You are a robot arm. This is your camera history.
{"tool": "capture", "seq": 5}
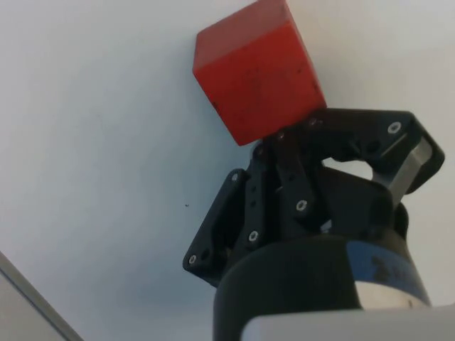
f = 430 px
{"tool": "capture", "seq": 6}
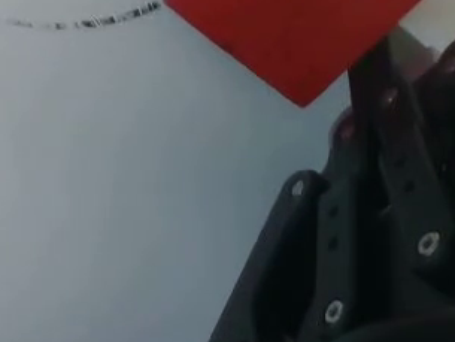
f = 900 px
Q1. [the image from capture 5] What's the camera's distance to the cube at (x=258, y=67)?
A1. around 0.20 m

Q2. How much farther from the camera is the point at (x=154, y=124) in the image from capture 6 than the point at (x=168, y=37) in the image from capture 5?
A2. 0.07 m

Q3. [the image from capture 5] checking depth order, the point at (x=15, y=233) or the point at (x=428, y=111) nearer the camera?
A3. the point at (x=428, y=111)

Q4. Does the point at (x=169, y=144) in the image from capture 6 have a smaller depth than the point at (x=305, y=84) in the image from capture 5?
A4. no

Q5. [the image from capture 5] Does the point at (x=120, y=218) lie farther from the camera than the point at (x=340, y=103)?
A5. yes

